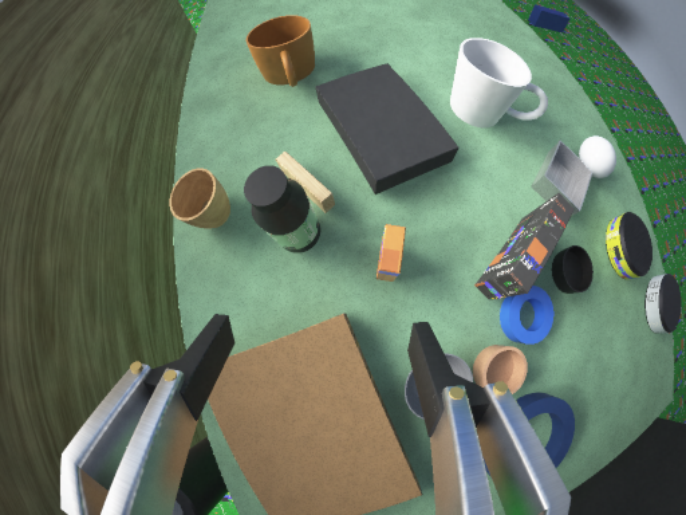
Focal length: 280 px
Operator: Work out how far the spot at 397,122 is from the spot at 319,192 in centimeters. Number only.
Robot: 11.0
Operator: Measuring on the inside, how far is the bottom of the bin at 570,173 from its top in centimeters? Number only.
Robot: 2.8
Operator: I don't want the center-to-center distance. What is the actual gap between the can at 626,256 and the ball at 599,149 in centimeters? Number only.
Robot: 5.3
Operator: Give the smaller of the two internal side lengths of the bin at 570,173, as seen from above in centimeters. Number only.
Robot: 5.5
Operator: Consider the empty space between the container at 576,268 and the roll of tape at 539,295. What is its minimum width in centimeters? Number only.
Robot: 2.8
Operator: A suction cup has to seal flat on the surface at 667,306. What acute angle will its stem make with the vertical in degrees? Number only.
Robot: 2
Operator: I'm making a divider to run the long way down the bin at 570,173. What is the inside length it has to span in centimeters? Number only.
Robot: 6.9
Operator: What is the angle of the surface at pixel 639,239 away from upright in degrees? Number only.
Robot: 90
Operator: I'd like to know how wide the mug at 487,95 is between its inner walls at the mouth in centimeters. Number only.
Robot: 7.8
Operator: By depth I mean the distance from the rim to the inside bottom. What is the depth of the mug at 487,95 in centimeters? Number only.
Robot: 8.0
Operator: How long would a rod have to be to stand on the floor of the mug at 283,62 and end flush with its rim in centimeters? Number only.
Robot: 6.6
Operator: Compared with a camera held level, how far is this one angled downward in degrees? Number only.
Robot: 77
